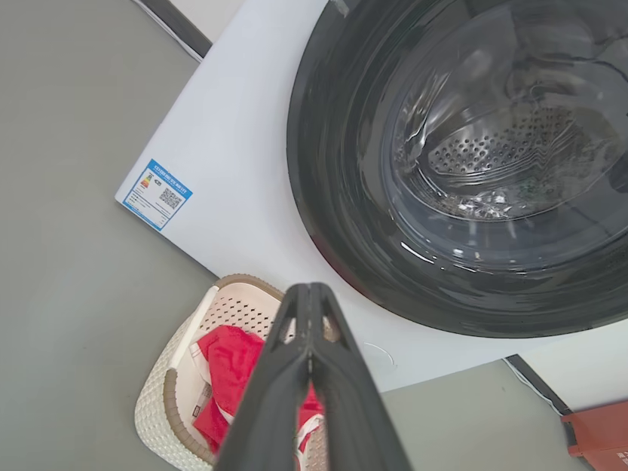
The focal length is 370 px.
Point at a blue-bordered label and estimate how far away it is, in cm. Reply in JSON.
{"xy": [160, 194], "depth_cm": 56.7}
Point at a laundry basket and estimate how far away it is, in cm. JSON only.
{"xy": [240, 301], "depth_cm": 55.9}
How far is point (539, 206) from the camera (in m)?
0.479
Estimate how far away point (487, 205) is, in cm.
49.6
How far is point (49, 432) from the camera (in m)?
0.409
